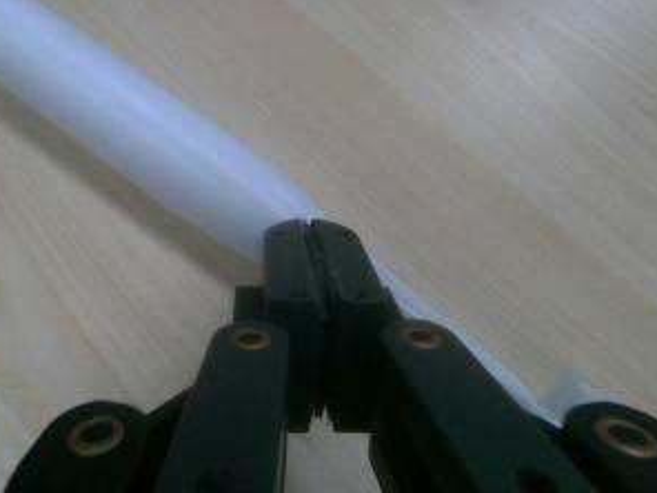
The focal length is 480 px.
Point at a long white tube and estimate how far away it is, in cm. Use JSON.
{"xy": [207, 178], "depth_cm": 10.3}
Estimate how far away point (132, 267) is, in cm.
12.7
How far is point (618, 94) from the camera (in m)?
0.169
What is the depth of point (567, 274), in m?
0.140
